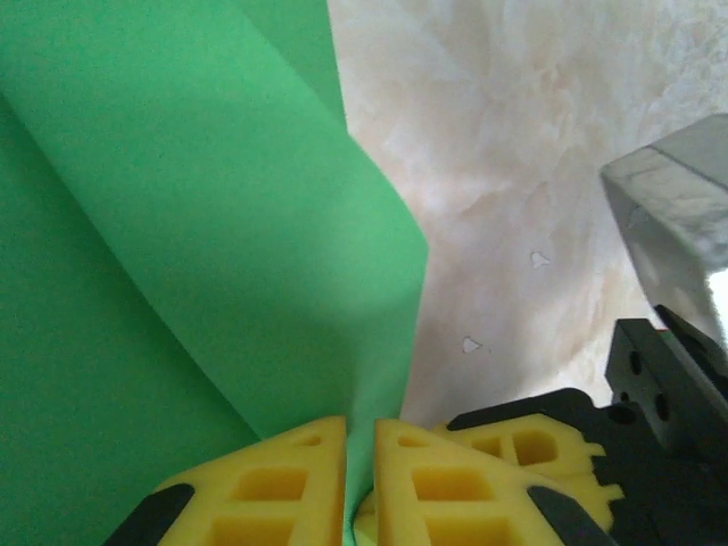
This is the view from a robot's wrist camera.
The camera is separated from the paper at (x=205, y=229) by 77 mm.
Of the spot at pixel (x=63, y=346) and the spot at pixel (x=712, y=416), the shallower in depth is the spot at pixel (x=63, y=346).
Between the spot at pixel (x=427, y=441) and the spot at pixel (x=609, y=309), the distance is 205 mm.
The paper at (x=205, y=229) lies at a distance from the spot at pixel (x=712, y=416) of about 116 mm.
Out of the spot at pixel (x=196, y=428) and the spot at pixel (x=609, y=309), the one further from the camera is the spot at pixel (x=609, y=309).
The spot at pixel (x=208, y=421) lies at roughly 86 mm from the camera.
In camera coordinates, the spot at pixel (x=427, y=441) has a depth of 79 mm.
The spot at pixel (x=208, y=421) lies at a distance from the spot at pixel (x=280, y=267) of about 33 mm.
